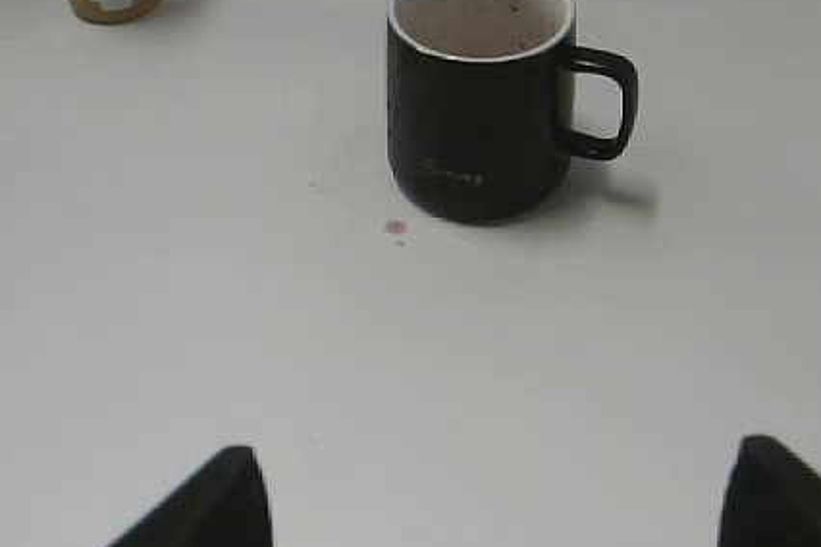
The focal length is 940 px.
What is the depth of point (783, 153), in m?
0.485
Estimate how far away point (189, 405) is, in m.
0.378
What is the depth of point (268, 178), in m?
0.459
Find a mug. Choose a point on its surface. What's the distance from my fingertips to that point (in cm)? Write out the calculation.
Where the fingertips would meet: at (503, 519), depth ≈ 12.1 cm
Mug: at (480, 97), depth ≈ 38.8 cm
Ahead = object depth - fingertip depth = 38.8 - 12.1 = 26.7 cm
Right of the fingertips ≈ -1.2 cm
Down from the fingertips ≈ -11.7 cm
Total distance = √(ahead² + right² + down²) = √(26.7² + (-1.2)² + (-11.7)²) = 29.2 cm
